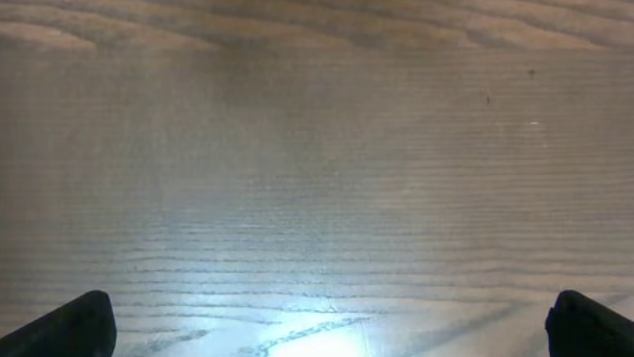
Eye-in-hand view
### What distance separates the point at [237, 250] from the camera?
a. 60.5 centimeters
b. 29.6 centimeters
b.

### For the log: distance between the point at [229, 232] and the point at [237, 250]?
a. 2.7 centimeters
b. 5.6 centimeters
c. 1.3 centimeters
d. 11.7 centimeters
c.

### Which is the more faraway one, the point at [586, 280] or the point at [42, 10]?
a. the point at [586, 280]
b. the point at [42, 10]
a.

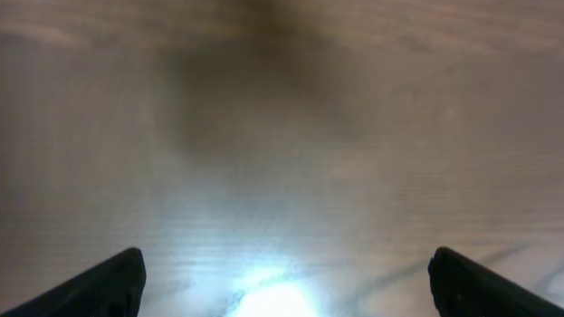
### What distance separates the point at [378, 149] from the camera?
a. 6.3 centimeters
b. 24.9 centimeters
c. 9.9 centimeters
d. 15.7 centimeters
b.

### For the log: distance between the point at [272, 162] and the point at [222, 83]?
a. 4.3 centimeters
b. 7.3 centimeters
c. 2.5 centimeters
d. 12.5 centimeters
b.

